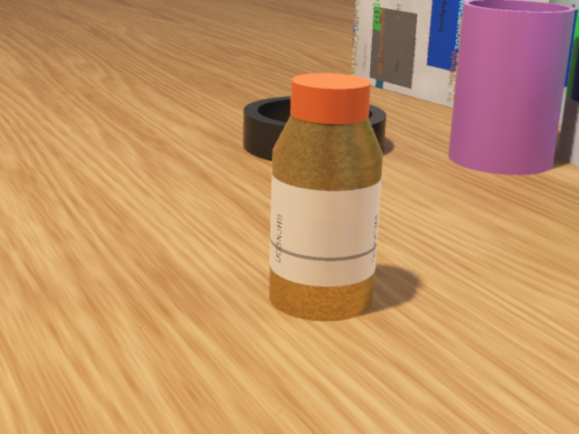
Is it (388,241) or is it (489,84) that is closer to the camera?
(388,241)

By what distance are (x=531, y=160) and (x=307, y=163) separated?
25.5 centimetres

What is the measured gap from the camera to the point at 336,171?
1.039ft

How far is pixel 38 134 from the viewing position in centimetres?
58.6

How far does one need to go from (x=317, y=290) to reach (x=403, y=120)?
34.6 centimetres

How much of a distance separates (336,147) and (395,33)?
0.447 m

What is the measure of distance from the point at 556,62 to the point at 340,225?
25.4 cm

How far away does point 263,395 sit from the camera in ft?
0.938

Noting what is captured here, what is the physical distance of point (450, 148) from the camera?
55.9cm

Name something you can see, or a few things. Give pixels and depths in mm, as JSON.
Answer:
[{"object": "bottle", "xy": [325, 201], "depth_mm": 321}]

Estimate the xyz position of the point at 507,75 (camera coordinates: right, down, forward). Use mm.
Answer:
(129, -84, 511)

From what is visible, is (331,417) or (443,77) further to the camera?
(443,77)

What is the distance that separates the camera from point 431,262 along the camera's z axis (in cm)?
39.7

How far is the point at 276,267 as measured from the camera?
34.1 centimetres

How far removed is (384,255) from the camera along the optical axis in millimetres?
403

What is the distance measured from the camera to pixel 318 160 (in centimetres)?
31.7

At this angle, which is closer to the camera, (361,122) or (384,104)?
(361,122)

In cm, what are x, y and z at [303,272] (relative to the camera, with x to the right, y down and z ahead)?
(0.5, 2.1, 33.2)
